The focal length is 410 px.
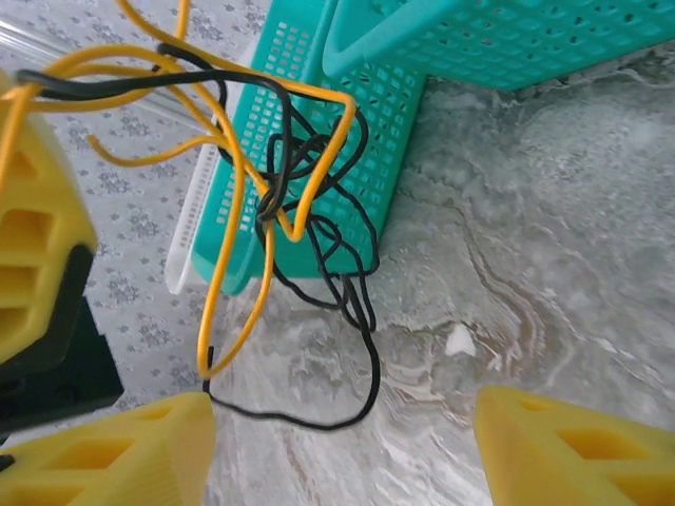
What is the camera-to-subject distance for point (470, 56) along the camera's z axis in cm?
19.2

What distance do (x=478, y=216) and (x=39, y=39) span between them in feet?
2.546

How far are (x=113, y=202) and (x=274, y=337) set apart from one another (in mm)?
423

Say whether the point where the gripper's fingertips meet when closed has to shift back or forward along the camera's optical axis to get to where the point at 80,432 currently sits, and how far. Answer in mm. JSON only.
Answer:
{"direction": "back", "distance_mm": 21}

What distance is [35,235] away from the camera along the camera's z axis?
0.091 meters

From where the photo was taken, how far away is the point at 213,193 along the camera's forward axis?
471 millimetres

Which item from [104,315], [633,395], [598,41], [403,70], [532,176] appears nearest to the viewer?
[633,395]

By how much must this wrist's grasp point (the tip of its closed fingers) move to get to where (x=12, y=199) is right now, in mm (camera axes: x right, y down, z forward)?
(-65, -46, -13)

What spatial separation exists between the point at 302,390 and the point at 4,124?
0.331 metres

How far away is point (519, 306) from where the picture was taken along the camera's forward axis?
19.8 centimetres

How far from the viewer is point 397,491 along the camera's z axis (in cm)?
23.3

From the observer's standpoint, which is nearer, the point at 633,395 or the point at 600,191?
the point at 633,395

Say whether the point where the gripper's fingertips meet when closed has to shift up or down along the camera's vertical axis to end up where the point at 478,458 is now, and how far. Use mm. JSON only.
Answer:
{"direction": "down", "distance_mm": 62}

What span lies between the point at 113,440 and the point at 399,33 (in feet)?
0.506

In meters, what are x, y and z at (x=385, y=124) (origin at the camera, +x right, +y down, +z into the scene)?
(0.035, -0.095, 0.305)

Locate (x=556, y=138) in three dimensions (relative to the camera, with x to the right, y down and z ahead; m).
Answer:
(0.110, -0.058, 0.206)

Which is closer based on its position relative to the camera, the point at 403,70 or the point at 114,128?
the point at 403,70

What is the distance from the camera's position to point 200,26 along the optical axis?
1.981 feet

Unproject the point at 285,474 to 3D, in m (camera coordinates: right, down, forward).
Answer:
(-0.046, 0.190, 0.351)

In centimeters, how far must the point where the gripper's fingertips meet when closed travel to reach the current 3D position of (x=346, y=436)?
21.8

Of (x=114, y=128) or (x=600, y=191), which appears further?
(x=114, y=128)

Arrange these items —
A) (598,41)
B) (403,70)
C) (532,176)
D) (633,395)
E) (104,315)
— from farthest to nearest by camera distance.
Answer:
1. (104,315)
2. (403,70)
3. (532,176)
4. (598,41)
5. (633,395)

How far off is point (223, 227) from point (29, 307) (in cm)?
38.3

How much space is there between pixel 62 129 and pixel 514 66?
0.729 meters

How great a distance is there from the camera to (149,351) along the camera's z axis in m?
0.663

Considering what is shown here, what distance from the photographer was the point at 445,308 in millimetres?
241

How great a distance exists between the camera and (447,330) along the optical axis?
9.22 inches
